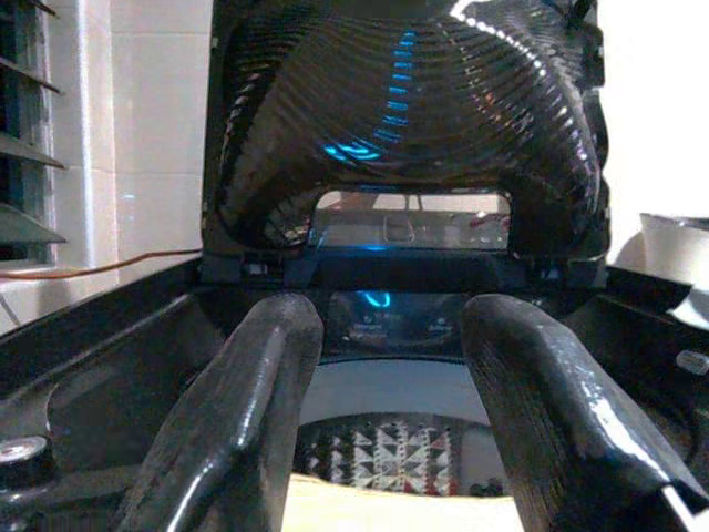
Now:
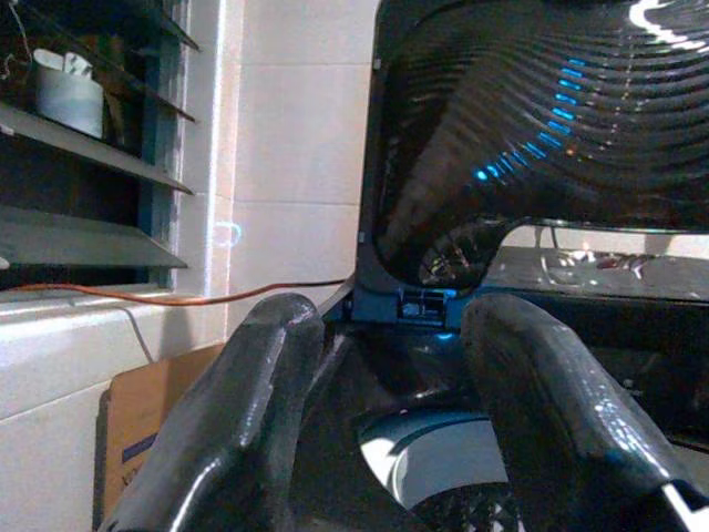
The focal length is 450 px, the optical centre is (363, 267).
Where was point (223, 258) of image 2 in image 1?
[107, 231]
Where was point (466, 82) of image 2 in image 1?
[292, 60]
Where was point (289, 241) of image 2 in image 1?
[175, 212]
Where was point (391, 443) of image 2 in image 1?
hidden
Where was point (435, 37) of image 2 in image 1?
[264, 16]
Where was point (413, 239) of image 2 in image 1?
[252, 207]
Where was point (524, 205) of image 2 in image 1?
[343, 173]
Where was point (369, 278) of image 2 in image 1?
[213, 243]
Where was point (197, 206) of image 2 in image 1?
[72, 180]
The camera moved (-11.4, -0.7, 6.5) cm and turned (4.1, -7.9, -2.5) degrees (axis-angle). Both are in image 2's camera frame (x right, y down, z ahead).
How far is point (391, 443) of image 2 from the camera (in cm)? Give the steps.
Match in image 1: hidden, so can't triangulate
Estimated depth ~ 49.2 cm
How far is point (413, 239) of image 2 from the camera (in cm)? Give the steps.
Match in image 1: (252, 207)
Lens distortion: small
Corrected for the turn = (252, 207) rotated by (-4.1, 7.9, 2.5) degrees = (319, 237)
Shift in x = 319 - 413 = -94 px
Pixels from centre = 319 - 363 = -44 px
Depth = (focal length * move right - pixels from centre * move ahead) / shift = (450 * (-11.4) - (-44) * 6.5) / (-94) = (-5130 - (-286)) / (-94) = -4844 / (-94) = 51.5 cm
